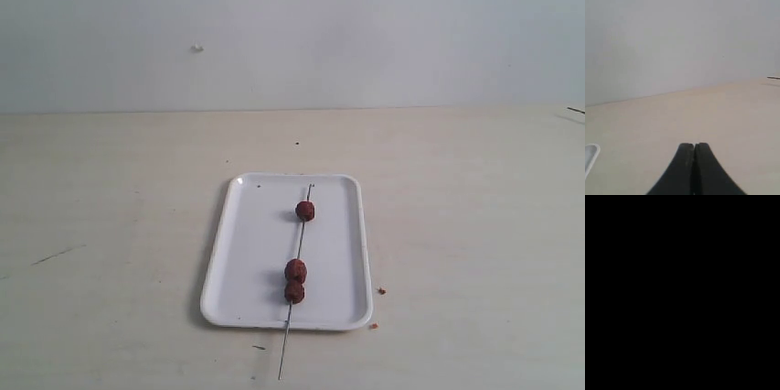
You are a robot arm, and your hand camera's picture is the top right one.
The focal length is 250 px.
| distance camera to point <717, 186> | 8.0 cm |
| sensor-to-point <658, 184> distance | 8.2 cm |
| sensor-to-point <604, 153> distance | 50.6 cm |
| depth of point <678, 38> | 62.6 cm |
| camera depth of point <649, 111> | 62.7 cm |
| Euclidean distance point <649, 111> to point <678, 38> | 19.7 cm |
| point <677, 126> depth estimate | 54.6 cm |
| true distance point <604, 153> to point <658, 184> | 45.5 cm |
